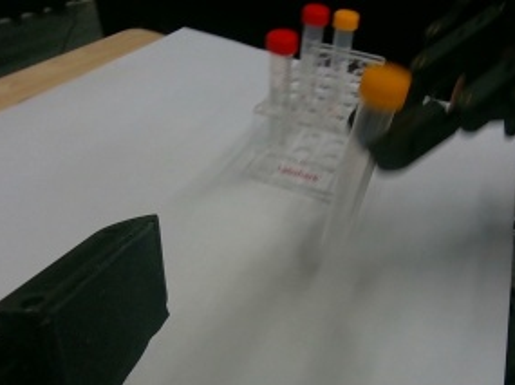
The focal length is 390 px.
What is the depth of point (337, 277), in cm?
28.9
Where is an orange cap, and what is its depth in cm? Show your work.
Pixel: (385, 85)
Edges: (360, 86), (409, 86)
Size in the image = 409 − 360 = 49 px
True size ≈ 2.1 cm
Distance = focal length × true size / size in the image = 390 × 2.1 / 49 = 16.7 cm
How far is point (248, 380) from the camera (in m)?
0.23
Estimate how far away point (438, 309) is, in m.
0.28
